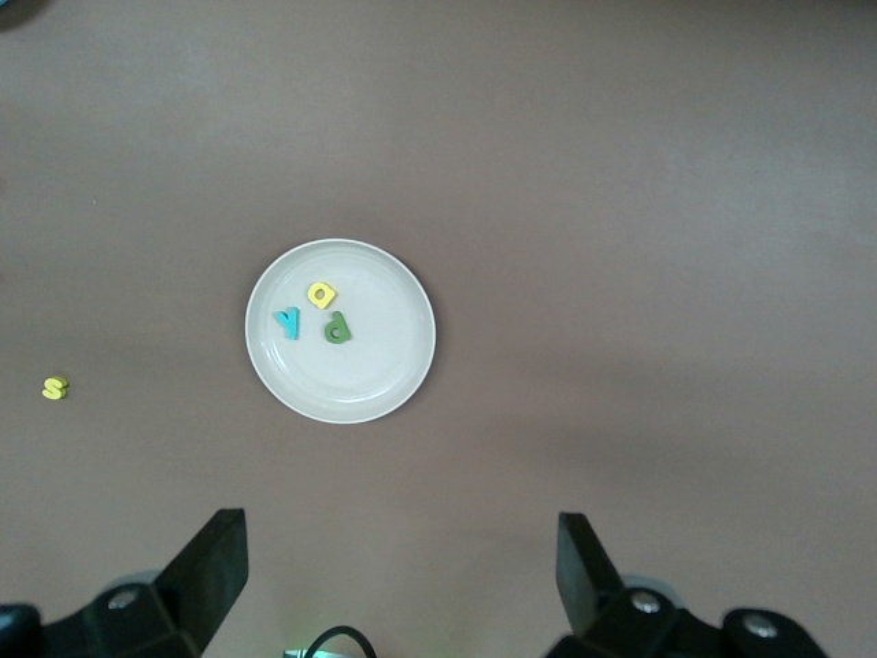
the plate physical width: 0.199 meters
